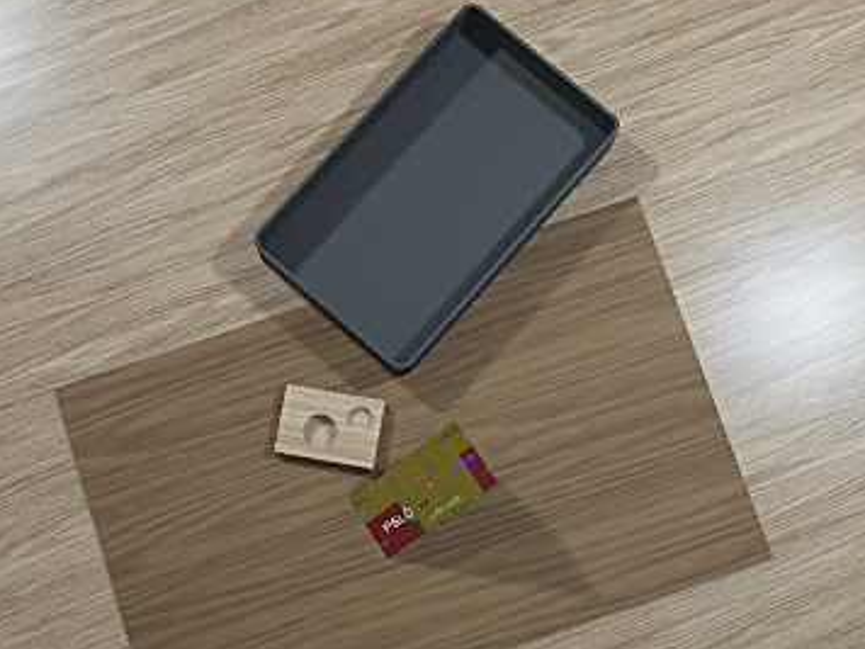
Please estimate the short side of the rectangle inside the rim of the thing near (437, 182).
139 mm
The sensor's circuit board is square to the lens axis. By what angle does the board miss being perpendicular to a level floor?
77°
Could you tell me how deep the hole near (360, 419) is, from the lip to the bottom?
3 mm
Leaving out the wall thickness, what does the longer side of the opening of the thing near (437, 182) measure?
233 mm
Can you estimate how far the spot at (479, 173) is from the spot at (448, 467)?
229 mm
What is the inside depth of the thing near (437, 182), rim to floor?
28 mm
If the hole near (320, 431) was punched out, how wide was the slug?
25 mm
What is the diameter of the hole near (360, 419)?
18 mm
